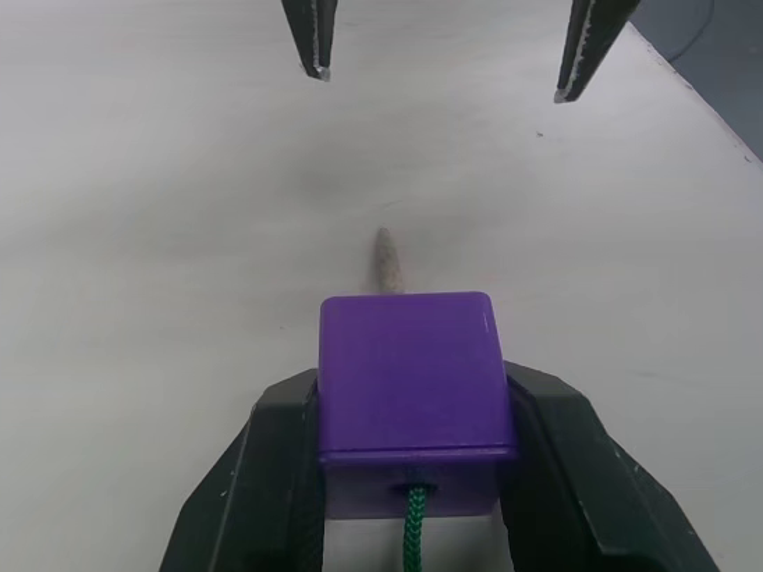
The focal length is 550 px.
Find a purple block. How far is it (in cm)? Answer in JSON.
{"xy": [411, 379], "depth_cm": 8.3}
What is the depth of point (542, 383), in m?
0.083
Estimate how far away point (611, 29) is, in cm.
8.3
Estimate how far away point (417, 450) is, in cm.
7.6
